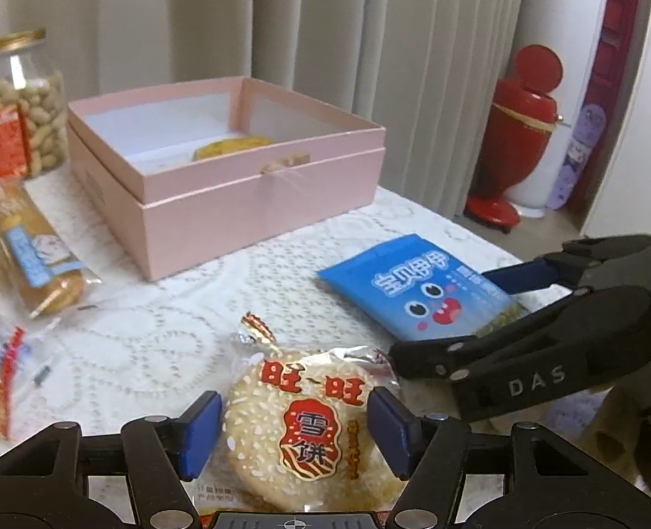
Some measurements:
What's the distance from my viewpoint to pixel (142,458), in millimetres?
73 mm
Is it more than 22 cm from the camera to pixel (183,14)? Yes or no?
yes
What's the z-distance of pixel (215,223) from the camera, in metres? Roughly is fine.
0.24 m
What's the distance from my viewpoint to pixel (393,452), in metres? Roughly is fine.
0.10 m
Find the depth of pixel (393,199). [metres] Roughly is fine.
0.36 m
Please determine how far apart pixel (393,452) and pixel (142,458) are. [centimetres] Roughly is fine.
6 cm
